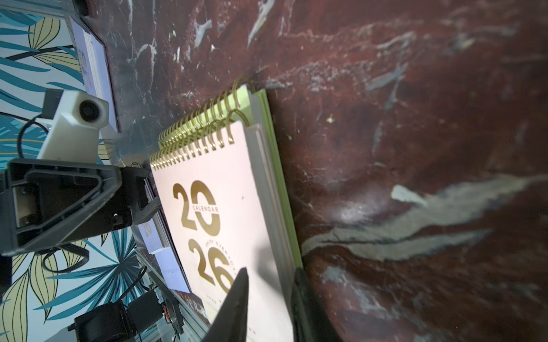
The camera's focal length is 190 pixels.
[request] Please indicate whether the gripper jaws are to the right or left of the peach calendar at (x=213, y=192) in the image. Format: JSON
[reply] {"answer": "right"}
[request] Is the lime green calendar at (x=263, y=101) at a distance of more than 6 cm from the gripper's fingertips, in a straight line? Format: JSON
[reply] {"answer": true}
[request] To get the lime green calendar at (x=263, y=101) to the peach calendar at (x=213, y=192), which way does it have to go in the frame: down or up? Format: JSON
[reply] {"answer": "down"}
